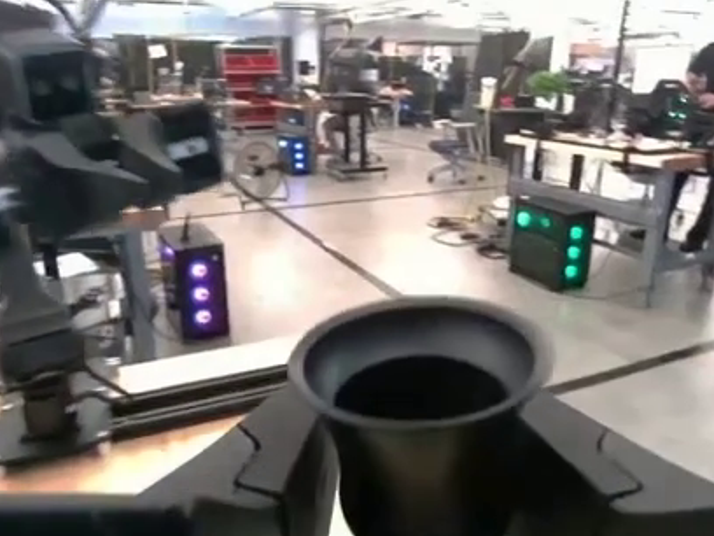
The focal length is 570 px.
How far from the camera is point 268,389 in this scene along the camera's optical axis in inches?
28.83

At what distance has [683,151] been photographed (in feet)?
9.803

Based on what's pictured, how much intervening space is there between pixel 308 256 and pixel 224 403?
10.771 ft

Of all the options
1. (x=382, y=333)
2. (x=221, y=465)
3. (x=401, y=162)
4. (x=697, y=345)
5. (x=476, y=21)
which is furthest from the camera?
(x=401, y=162)

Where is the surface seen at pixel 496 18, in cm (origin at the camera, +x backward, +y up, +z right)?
(-493.2, 213.9, 119.1)

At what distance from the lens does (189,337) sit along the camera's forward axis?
8.926 ft

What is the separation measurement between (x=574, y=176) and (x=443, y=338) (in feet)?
13.028

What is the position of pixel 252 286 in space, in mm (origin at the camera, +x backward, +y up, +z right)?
(-3439, -112, -631)

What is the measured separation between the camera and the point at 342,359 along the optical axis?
3.68 inches

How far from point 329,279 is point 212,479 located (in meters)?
3.476

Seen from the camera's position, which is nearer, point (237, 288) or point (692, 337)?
point (692, 337)

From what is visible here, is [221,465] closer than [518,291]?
Yes

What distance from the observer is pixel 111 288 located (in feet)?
8.502

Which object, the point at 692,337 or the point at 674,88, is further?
the point at 674,88

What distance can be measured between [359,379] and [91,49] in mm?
349

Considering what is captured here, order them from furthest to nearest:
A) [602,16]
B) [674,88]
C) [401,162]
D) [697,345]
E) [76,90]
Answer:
[401,162], [602,16], [674,88], [697,345], [76,90]

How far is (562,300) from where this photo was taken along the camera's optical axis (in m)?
3.236

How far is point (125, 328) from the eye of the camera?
2.150 meters

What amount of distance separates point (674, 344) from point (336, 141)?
157.99 inches

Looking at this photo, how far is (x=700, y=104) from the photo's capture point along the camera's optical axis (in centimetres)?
316.8

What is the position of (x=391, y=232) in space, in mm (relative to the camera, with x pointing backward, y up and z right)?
(-4516, 282, 266)

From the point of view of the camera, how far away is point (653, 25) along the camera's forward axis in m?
3.693

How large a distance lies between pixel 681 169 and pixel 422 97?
2963 mm
